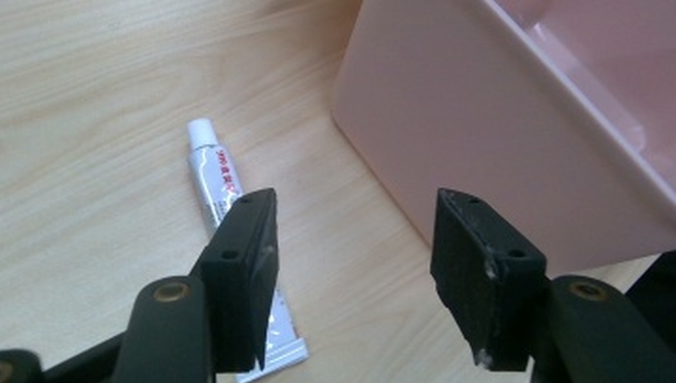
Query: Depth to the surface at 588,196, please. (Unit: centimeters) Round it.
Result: 13
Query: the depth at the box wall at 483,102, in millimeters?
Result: 147
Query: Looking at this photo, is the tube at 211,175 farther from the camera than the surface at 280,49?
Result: Nope
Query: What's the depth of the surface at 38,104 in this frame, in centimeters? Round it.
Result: 21
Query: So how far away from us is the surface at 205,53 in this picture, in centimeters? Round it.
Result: 24
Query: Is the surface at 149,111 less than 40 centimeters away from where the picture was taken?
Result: Yep
